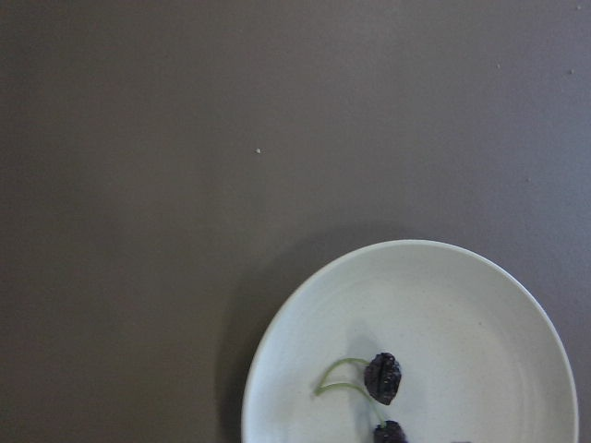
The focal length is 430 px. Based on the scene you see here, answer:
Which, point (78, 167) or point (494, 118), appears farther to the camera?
point (494, 118)

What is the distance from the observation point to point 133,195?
24.5 centimetres

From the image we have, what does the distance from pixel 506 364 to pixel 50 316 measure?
267 millimetres

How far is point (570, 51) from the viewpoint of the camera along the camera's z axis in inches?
12.32

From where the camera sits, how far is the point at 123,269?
240 mm

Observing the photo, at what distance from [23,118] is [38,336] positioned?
120 millimetres

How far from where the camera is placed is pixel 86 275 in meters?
0.236

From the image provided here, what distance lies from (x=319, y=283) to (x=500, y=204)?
14.3 centimetres

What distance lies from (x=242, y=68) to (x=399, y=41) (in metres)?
0.108

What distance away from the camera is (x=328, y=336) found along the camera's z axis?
0.249 meters

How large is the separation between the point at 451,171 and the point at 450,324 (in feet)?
0.327

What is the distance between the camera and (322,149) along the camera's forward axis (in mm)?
270

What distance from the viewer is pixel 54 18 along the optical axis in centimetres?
24.5

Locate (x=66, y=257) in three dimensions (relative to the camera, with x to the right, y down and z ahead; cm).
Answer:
(-12.6, 1.9, 23.5)

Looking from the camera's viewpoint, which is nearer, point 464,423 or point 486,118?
point 464,423

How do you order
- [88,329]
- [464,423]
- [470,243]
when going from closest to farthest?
[88,329] < [464,423] < [470,243]

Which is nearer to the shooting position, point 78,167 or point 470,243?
point 78,167

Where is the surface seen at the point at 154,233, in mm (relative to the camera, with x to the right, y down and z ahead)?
(-81, 6, 245)

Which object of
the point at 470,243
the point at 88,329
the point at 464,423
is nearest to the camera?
the point at 88,329

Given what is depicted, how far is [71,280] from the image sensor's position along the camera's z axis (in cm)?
23.4

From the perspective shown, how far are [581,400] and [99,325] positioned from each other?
0.309 metres

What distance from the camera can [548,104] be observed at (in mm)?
305

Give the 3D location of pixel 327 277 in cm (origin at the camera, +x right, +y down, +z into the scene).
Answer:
(1.8, 3.0, 24.2)
